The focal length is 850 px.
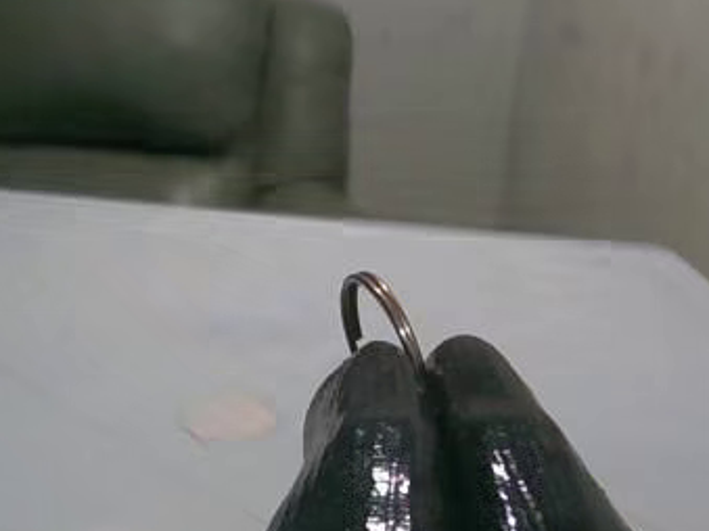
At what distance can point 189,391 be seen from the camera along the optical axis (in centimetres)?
45.6

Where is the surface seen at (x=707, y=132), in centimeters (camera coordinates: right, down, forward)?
(39.0, -14.5, 96.1)

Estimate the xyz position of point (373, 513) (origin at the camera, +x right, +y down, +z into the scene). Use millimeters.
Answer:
(1, 19, 65)

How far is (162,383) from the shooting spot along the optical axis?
1.520 feet

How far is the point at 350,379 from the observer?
0.090 meters

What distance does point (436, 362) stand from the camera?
0.096 meters

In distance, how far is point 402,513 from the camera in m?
0.066

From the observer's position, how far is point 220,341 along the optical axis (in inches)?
20.56

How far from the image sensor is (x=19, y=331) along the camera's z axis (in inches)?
20.01

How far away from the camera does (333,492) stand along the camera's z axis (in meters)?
0.067

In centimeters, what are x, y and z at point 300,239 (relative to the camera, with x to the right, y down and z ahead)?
(-5.4, -2.4, 83.7)

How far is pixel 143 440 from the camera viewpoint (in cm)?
40.6
